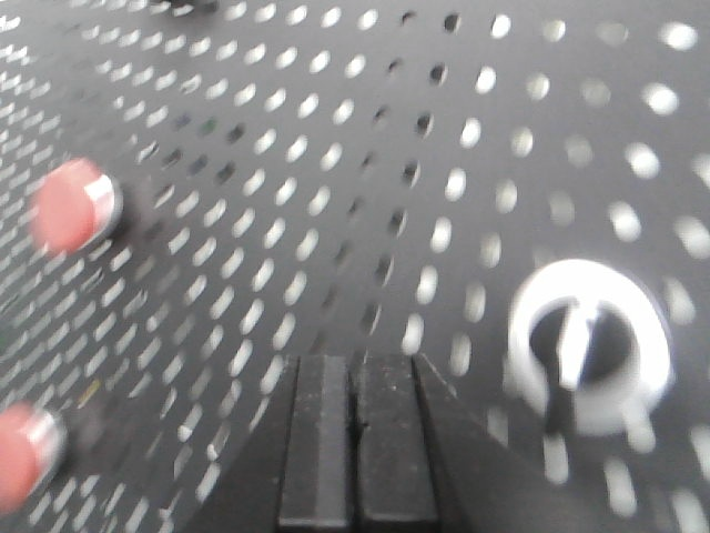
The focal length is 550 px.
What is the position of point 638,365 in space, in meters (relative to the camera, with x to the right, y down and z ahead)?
(0.066, 0.027, 0.129)

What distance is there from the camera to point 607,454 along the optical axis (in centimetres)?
14.4

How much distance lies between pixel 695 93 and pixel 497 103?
0.05 m

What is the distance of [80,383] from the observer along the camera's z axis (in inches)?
10.53

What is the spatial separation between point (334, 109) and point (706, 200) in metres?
0.12

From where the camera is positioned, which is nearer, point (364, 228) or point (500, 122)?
point (500, 122)

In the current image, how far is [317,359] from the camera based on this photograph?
10.7cm

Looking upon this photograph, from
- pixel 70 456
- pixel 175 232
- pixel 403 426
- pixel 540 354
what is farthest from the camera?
pixel 70 456

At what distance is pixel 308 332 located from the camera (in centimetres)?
20.0

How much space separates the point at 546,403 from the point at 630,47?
9.6 centimetres

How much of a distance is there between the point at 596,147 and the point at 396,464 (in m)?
0.11

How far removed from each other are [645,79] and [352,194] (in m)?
0.09

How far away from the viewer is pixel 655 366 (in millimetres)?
128

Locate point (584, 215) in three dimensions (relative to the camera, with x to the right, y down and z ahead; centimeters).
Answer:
(6.7, -0.9, 15.9)

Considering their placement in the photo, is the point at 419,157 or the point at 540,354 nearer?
the point at 540,354

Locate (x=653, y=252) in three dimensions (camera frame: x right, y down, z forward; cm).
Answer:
(7.9, 0.1, 14.5)

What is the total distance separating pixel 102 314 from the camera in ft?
0.86

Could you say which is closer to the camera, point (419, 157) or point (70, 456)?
point (419, 157)

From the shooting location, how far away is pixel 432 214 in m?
0.18

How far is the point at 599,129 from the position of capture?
5.94 inches

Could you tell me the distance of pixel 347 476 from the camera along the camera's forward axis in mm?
77

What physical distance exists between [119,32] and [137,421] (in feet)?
0.59

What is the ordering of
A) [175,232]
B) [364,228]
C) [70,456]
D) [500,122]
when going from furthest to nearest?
[70,456], [175,232], [364,228], [500,122]
